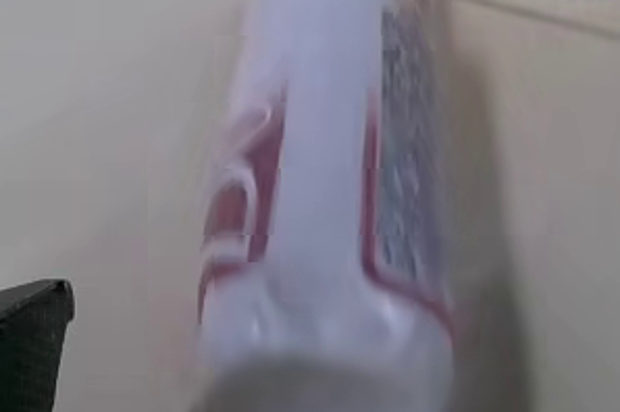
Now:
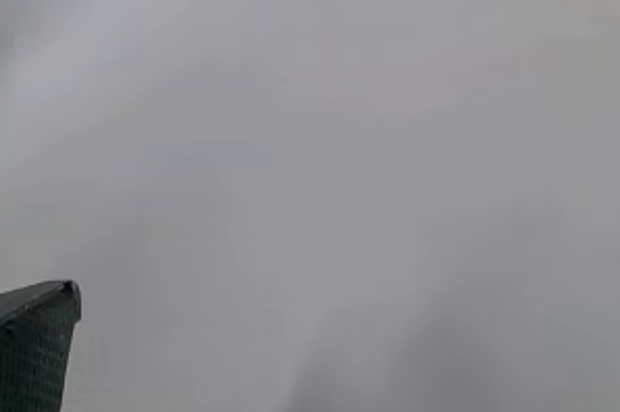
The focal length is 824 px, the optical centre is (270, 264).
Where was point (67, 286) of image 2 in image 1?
on the gripper
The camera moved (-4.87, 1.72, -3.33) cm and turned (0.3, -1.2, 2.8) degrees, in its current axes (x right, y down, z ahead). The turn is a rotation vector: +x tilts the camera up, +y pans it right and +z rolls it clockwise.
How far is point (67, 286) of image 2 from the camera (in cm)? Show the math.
In image 1: it moves with the camera, so can't triangulate
Depth ≈ 10.2 cm
